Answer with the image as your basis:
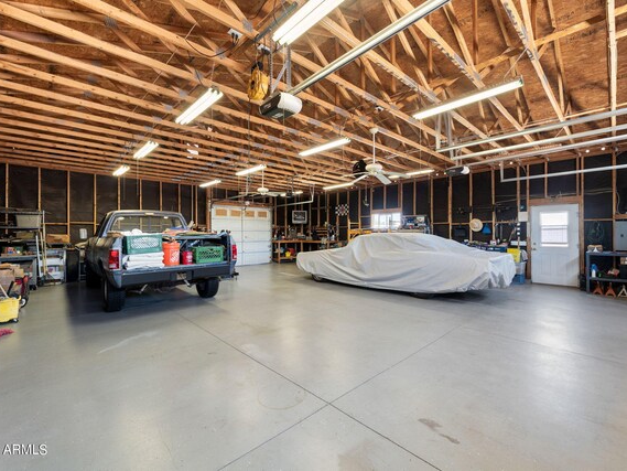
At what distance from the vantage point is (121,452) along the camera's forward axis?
1.55 metres

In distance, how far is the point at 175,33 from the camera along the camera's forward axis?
312 centimetres

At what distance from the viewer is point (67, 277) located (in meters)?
7.72

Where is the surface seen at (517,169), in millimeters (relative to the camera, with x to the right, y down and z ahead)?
(5865, -1893, 7753)

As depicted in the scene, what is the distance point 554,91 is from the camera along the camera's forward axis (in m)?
4.85

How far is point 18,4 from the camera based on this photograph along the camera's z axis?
2.64m

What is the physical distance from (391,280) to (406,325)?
6.82 ft

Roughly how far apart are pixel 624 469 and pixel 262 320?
3474mm

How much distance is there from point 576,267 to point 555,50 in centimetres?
566

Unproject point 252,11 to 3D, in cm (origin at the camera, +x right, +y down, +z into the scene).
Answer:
(-70, -259, 322)

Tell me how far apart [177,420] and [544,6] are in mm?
5387

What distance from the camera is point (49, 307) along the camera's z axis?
15.9 feet

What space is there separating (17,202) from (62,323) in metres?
6.66

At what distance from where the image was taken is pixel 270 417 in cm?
183

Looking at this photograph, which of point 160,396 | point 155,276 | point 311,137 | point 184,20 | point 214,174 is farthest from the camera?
point 214,174

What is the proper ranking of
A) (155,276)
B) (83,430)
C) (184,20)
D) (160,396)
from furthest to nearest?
(155,276)
(184,20)
(160,396)
(83,430)

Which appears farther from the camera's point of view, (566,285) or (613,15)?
(566,285)

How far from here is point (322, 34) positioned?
134 inches

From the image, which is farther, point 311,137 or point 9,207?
point 9,207

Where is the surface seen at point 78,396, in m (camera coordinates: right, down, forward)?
(-1.74, 1.20, 2.10)

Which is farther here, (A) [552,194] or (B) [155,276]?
(A) [552,194]

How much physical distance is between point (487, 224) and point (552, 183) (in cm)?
189

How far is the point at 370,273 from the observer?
6.04m
